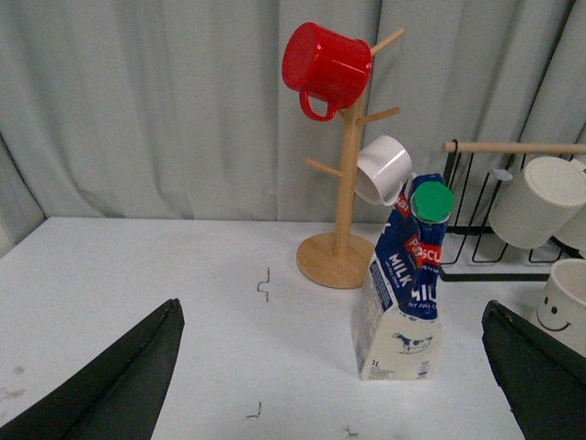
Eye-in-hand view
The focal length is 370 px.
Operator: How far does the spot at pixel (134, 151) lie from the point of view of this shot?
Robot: 21.5 inches
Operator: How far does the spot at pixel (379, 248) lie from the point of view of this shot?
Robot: 14.8 inches
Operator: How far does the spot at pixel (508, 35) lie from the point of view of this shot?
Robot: 18.2 inches
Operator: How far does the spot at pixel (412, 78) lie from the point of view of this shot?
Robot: 18.9 inches
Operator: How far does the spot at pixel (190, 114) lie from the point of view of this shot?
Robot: 20.0 inches
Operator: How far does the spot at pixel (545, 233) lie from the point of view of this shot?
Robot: 17.9 inches
